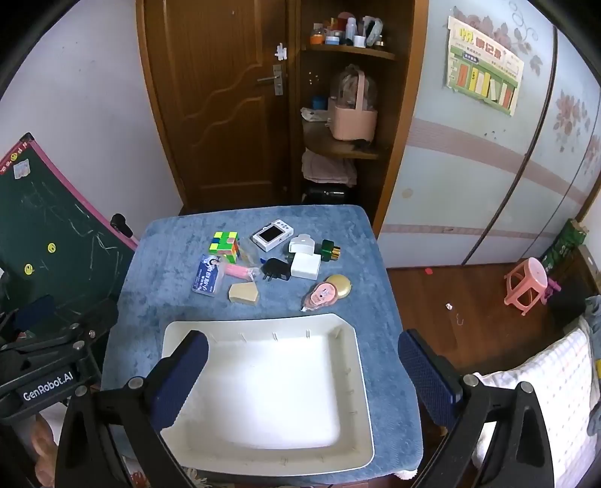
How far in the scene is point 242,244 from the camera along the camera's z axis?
21.24 inches

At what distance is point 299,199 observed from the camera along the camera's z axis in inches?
59.94

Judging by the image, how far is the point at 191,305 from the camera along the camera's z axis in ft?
1.448

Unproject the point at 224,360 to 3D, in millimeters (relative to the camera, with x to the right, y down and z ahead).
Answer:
(-145, 173, 377)

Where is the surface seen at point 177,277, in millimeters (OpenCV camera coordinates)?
(-295, 28, 483)

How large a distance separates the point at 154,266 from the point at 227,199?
117.3cm

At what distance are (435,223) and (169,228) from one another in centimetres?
112.5

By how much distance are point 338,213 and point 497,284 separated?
4.768ft

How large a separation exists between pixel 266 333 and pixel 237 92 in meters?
1.234

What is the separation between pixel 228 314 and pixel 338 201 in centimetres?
89.7

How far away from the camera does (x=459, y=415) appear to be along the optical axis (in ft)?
0.165

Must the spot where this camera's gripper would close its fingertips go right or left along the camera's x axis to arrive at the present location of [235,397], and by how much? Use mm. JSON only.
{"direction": "left", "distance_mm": 119}

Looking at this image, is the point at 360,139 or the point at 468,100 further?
the point at 360,139

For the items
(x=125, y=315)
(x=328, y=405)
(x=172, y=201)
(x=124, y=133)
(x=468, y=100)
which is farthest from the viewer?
(x=172, y=201)

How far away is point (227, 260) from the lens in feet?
1.541

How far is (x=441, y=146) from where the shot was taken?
2.204ft

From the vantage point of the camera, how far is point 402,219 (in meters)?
0.981

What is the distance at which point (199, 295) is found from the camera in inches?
18.02

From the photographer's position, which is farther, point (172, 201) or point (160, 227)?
point (172, 201)

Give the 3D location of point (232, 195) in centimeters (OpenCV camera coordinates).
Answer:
(-50.5, -49.5, 152.9)

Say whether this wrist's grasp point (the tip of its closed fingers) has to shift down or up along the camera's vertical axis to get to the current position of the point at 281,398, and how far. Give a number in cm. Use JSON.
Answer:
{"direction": "down", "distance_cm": 18.6}

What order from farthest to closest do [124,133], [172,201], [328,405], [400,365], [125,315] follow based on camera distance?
1. [172,201]
2. [124,133]
3. [125,315]
4. [400,365]
5. [328,405]

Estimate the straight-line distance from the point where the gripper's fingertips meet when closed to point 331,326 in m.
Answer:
0.265

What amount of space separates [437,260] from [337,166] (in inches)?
32.01

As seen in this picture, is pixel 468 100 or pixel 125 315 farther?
pixel 468 100

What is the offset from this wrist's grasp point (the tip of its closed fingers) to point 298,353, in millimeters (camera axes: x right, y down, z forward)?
(-11, 118, 260)

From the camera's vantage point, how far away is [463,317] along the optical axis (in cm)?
109.3
